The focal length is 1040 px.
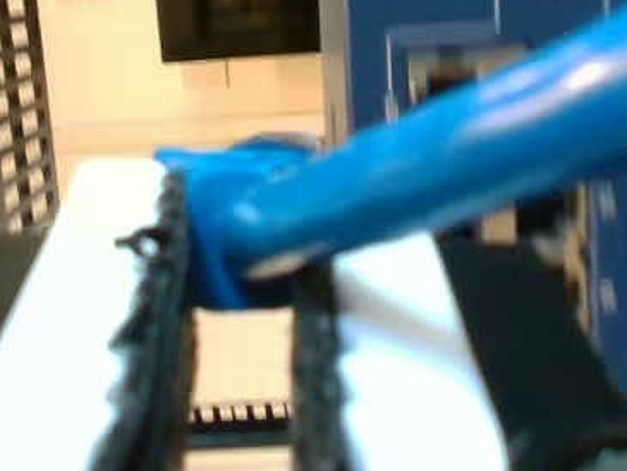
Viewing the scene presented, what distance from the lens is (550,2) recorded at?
163 millimetres

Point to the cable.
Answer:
(521, 121)

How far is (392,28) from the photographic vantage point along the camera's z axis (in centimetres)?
16.4

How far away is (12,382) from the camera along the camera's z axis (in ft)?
0.24

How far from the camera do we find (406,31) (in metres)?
0.16

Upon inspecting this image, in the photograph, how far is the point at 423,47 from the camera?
0.16 metres

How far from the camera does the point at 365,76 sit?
16.6 centimetres
